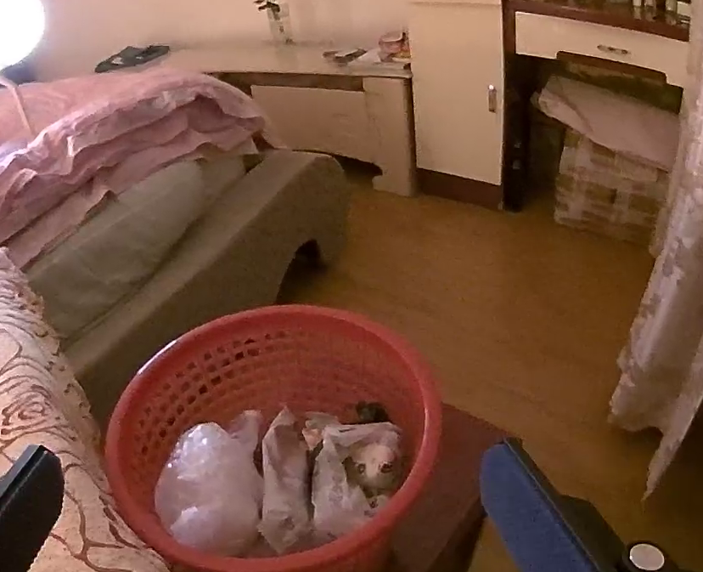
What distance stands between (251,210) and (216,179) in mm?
110

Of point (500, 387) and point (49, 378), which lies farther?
point (500, 387)

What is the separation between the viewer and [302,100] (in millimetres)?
1637

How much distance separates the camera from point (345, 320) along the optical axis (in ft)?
1.195

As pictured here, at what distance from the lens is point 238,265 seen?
1.039 m

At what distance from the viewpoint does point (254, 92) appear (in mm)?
1723

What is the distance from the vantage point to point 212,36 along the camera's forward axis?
2.203 m

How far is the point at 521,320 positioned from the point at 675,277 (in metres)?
0.513

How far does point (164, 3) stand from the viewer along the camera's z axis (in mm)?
2218

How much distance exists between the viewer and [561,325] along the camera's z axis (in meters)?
1.113

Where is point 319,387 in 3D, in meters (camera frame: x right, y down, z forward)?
(-0.024, 0.077, 0.396)

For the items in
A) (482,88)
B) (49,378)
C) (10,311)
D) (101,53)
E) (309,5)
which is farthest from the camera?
(101,53)

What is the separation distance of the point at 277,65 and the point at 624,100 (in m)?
1.146

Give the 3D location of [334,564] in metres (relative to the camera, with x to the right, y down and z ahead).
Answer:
(-0.005, 0.134, 0.227)

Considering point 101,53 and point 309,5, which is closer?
point 309,5

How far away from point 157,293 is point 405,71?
966 millimetres

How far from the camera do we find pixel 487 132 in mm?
1405

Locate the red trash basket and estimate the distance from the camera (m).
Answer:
(191,366), 0.364 m

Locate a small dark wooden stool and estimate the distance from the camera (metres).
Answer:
[447,512], 0.435 metres

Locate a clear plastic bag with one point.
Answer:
(210, 486)
